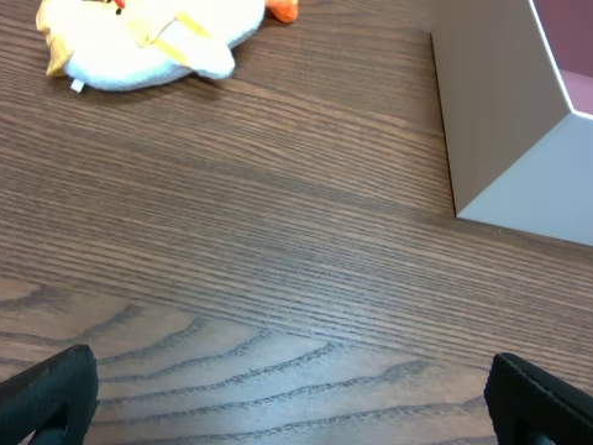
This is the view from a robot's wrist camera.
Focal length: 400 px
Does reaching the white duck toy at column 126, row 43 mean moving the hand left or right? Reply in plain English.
Compared with the jaws, the white duck toy at column 126, row 43 is off to the left.
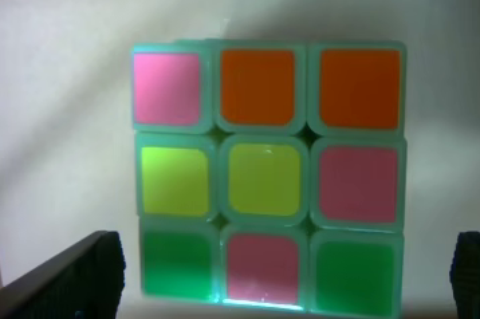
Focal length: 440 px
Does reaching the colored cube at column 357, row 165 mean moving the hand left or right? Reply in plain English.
Compared with the jaws, the colored cube at column 357, row 165 is off to the right.
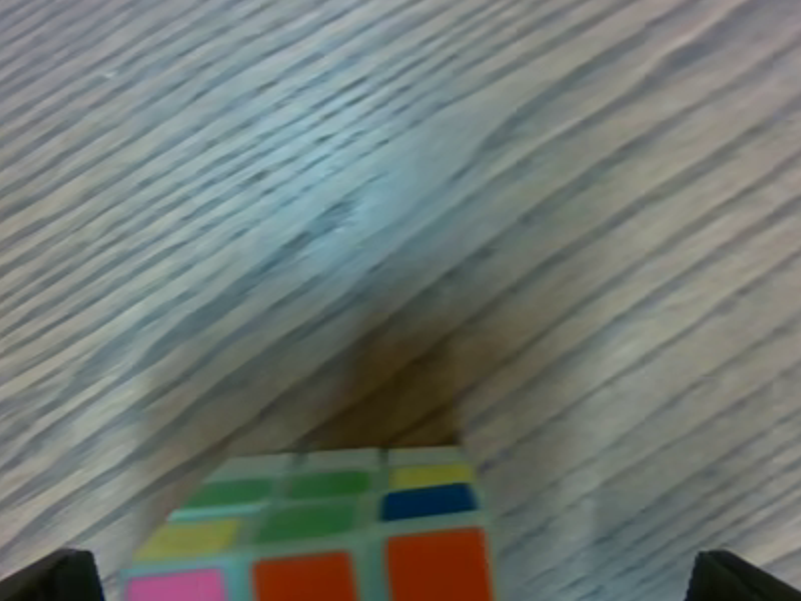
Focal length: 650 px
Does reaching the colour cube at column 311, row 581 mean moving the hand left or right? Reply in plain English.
Compared with the jaws, the colour cube at column 311, row 581 is off to the left.
